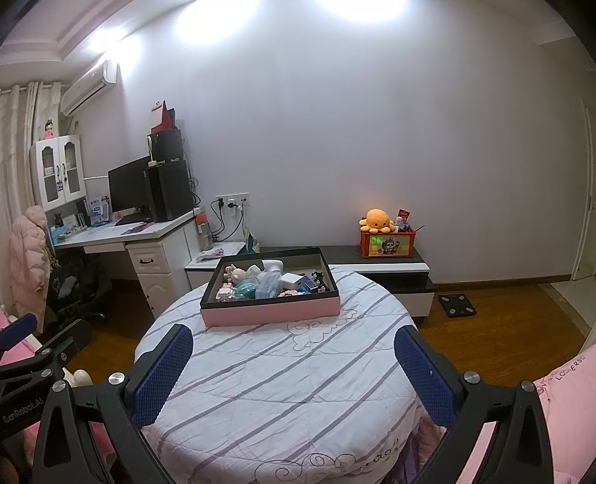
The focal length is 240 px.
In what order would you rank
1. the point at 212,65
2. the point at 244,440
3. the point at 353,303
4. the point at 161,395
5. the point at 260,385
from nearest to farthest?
the point at 161,395 < the point at 244,440 < the point at 260,385 < the point at 353,303 < the point at 212,65

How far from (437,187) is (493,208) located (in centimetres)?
55.3

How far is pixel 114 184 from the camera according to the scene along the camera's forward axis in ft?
4.873

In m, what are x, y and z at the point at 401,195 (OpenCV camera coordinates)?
(0.684, -0.312, 1.469)

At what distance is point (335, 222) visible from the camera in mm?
1589

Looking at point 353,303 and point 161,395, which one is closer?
point 161,395

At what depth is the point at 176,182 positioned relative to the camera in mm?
1388

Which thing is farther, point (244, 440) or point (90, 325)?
point (90, 325)

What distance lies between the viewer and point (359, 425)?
236 millimetres

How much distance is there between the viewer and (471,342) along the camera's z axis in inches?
43.37

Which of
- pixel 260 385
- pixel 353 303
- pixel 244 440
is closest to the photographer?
pixel 244 440

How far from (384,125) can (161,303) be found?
182.2cm

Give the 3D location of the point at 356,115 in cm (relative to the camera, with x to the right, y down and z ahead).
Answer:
(36.5, -79.2, 132.6)

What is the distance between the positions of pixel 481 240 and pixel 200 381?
196.8cm

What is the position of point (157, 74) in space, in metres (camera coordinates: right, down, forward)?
(-1.081, -1.344, 1.310)

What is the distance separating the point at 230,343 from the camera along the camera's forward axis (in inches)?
16.03

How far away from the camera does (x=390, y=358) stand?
0.343 m

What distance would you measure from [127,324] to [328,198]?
180.6cm

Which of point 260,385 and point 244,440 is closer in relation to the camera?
point 244,440

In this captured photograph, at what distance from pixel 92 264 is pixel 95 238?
1.784 feet

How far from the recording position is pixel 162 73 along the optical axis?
1.305 metres

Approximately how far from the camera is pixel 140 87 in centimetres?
135.0

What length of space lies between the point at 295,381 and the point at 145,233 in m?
1.251
